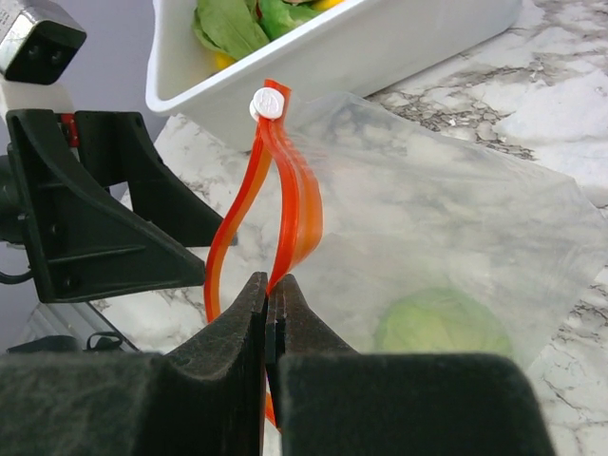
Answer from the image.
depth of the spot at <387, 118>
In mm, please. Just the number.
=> 478
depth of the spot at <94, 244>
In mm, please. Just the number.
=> 215
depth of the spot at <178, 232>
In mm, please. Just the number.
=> 291
